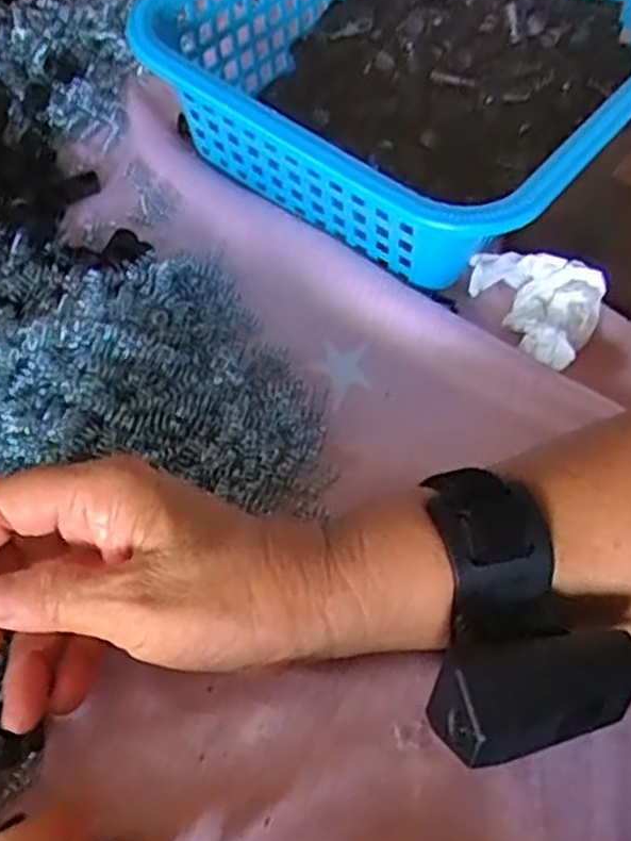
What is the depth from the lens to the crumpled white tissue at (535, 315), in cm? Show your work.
Edges: (467, 291), (606, 291)
Actual span across the view ≈ 6.5 cm
Span in the image = 606 − 467 = 139 px
Focal length ≈ 810 px
Distance = focal length × actual span / span in the image = 810 × 6.5 / 139 = 37.9 cm
